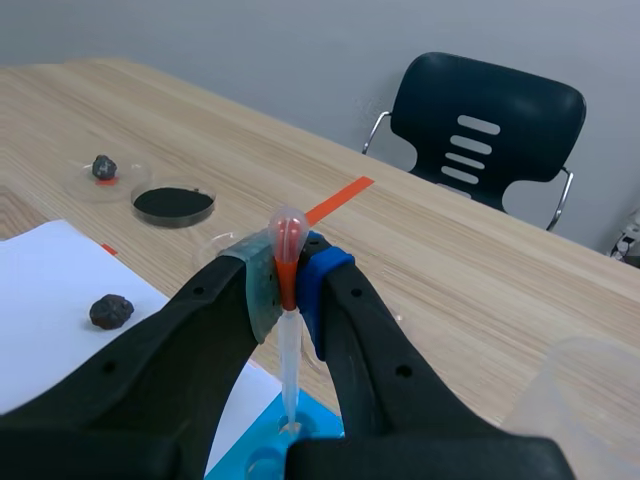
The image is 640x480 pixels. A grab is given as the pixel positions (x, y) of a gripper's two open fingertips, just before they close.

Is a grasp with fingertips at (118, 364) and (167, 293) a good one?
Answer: No

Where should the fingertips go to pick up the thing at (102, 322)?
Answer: [[88, 342], [135, 292]]

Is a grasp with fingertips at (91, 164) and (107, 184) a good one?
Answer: Yes

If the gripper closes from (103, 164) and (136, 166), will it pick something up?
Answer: No

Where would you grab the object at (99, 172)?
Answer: [[82, 176], [127, 170]]

